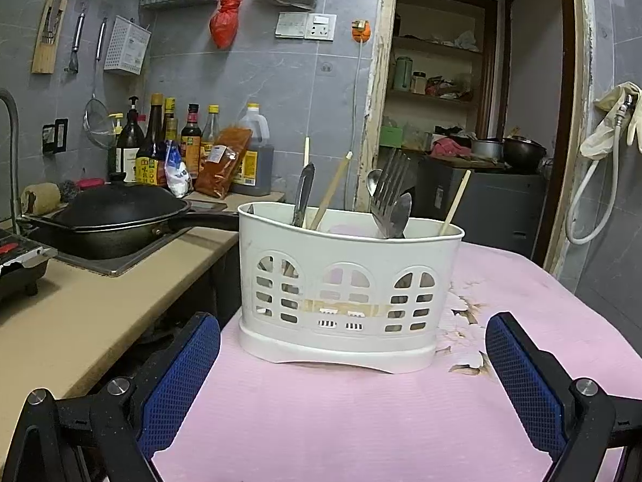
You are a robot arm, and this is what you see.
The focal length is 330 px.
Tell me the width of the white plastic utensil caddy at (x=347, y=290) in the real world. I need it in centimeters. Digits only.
17.1
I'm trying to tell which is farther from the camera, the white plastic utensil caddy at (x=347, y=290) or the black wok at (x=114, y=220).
black wok
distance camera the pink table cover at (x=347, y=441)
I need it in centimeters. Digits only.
18.7
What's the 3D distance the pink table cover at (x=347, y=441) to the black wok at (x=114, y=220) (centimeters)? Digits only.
48.7
